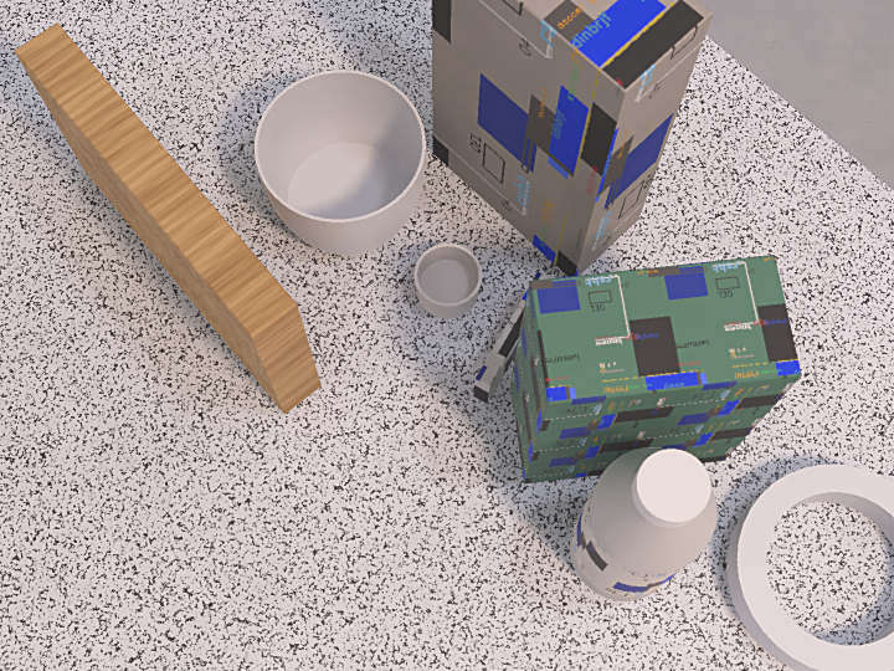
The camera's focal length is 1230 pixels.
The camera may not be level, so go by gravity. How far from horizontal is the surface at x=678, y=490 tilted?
roughly 0 deg
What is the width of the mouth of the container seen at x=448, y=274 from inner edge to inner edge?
roughly 1.3 inches
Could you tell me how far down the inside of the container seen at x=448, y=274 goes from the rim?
roughly 0.7 inches
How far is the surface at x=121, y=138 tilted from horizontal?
roughly 0 deg
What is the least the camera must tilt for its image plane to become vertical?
roughly 70 deg
